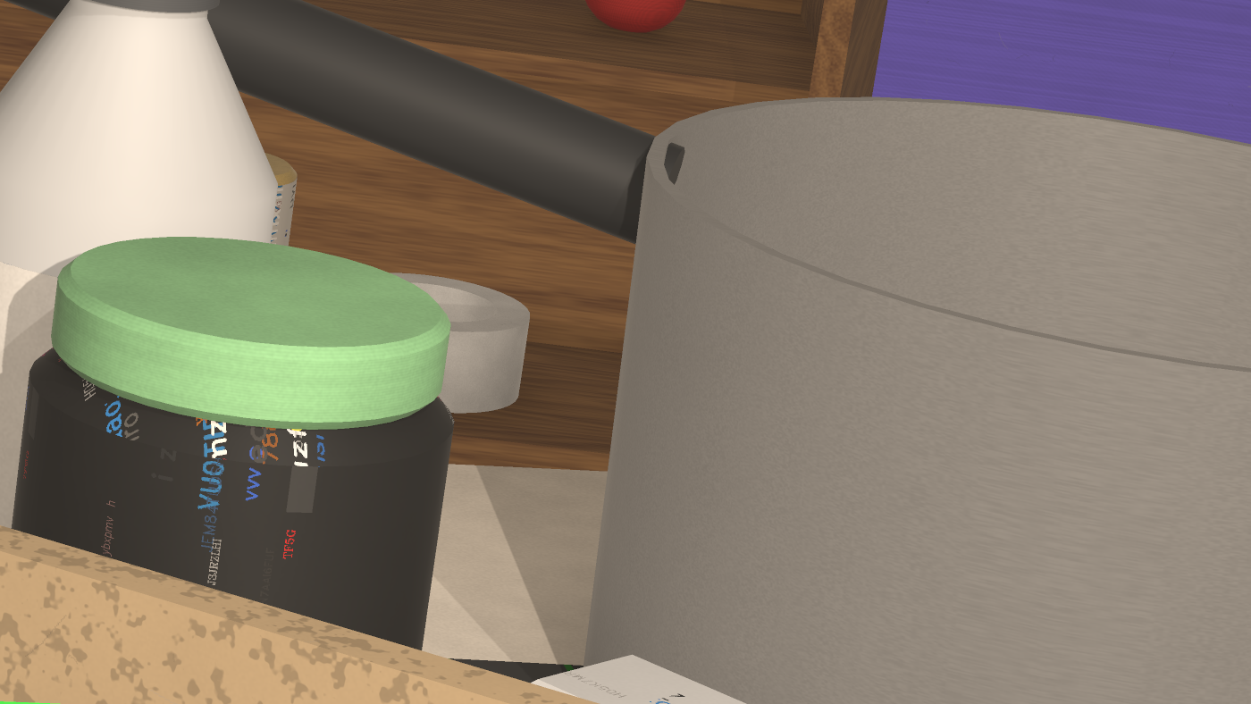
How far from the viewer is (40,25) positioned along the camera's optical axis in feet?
8.763

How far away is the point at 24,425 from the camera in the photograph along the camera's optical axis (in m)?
0.814

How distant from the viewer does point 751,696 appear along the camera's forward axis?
0.864 m

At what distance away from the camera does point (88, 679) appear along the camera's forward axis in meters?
0.746

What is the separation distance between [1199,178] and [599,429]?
159.3 centimetres

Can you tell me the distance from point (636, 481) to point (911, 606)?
77 mm

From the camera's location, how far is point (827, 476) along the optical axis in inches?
33.23

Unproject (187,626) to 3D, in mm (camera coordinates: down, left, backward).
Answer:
(44, 71, -736)

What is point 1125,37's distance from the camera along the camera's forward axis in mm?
3240

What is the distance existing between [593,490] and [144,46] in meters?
0.257

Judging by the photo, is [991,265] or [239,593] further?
[991,265]

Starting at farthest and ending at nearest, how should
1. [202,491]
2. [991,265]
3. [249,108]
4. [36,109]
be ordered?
[249,108] > [991,265] > [36,109] > [202,491]

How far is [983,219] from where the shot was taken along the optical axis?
3.305ft

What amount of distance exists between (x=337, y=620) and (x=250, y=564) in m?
0.020

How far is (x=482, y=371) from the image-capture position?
8.460ft

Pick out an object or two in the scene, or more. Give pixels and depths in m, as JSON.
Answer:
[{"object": "jar", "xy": [245, 426], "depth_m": 0.786}]

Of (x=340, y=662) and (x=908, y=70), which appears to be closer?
(x=340, y=662)

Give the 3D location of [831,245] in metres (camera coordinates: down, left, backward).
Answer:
(-0.023, -0.045, -0.994)
